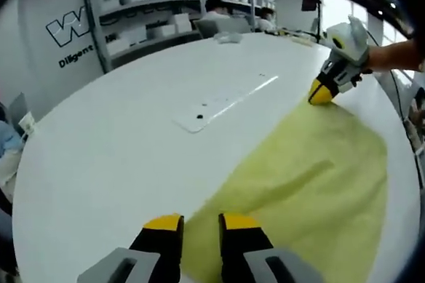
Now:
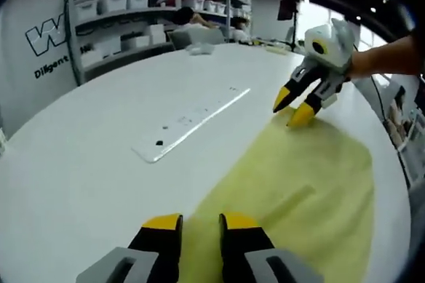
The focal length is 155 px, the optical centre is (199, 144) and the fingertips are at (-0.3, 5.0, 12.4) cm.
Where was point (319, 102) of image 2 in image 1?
[337, 88]
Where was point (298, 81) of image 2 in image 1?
[326, 73]
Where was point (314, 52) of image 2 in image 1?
[335, 46]
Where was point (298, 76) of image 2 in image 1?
[326, 69]
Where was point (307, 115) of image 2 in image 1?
[325, 96]
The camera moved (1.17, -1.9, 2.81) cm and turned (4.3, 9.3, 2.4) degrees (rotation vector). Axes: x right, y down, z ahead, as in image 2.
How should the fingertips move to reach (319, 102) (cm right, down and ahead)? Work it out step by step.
Match in image 1: (337, 88)
Lens distortion: too large to triangulate
Depth ≈ 17.2 cm
Right of the camera ≈ 17.9 cm
Down from the camera ≈ -6.1 cm
From the fingertips = (right, down, depth) - fingertips = (17.9, -6.1, 17.2) - (-0.3, 5.0, 12.4) = (18.2, -11.1, 4.8) cm
Between the fingers? no
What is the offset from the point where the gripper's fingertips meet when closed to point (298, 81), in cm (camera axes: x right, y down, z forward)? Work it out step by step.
Match in image 1: (326, 73)
Lens distortion: too large to triangulate
Depth ≈ 20.0 cm
Right of the camera ≈ 16.1 cm
Down from the camera ≈ -10.3 cm
From the fingertips = (right, down, depth) - fingertips = (16.1, -10.3, 20.0) - (-0.3, 5.0, 12.4) = (16.4, -15.3, 7.6) cm
Between the fingers? no
